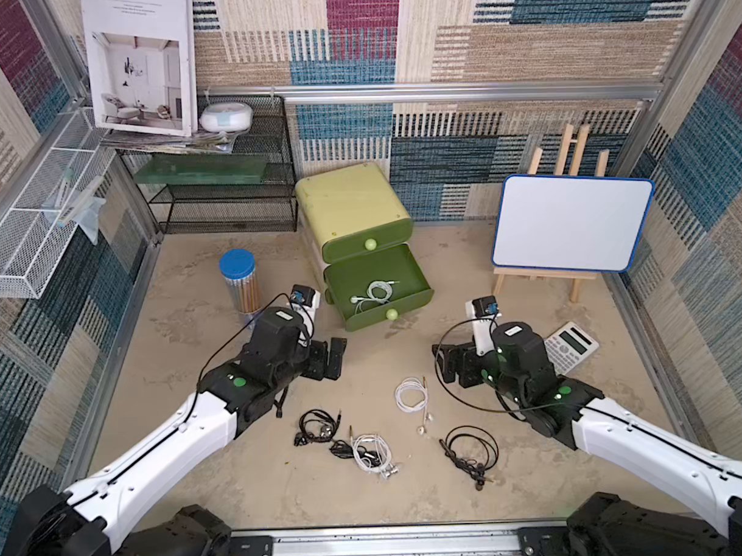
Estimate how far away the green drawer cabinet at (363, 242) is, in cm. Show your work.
Physical size ≈ 35.7 cm
Opposite edges: (339, 165), (387, 319)
Size in pixels = sqrt((387 - 339)^2 + (319 - 165)^2) = 161 px
Focal length ≈ 460 px
Depth = focal length * physical size / size in pixels = 460 * 35.7 / 161 = 102.0 cm
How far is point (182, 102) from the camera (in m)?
0.830
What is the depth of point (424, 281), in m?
0.978
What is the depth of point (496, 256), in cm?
102.6
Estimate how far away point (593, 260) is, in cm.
102.1
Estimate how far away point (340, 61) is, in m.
0.928
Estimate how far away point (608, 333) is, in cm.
103.0
